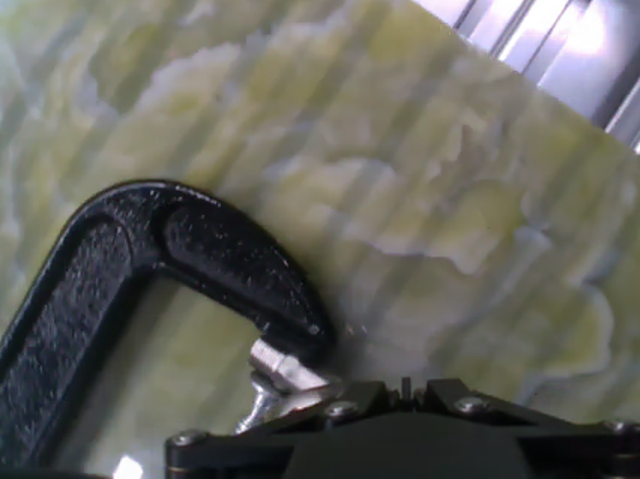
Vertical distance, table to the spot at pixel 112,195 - 0.017m
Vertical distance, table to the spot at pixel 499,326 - 0.000m
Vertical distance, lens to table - 0.331m
